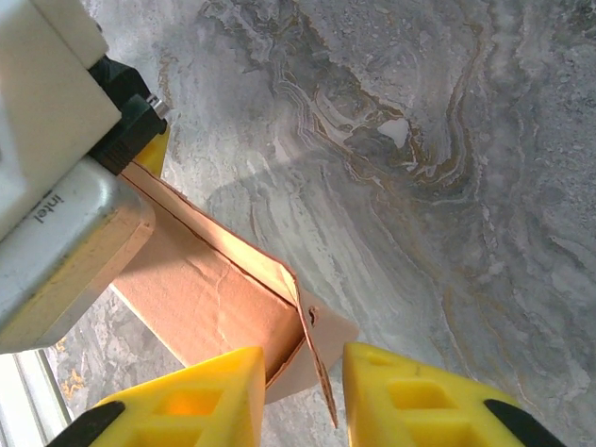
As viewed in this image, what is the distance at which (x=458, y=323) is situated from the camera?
0.197 metres

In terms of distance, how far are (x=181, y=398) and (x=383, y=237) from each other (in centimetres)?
17.1

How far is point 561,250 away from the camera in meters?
0.193

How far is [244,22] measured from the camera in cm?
31.3

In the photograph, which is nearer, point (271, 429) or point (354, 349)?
point (354, 349)

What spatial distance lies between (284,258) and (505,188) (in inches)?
5.46

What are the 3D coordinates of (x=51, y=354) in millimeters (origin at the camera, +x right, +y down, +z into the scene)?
(-180, 96, 268)

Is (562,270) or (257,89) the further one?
(257,89)

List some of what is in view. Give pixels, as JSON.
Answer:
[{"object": "paper box", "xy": [215, 307]}]

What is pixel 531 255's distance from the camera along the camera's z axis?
196 mm

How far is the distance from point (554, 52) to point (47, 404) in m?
0.408

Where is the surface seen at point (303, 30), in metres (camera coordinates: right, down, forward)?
(0.004, -0.154, 0.291)

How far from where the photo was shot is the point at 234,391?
6.8 cm

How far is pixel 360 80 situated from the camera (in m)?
0.261

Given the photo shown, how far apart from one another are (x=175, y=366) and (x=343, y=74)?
9.15 inches

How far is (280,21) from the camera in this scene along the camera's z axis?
30.2 centimetres

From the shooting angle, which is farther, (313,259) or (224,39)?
(224,39)

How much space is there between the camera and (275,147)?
0.869ft
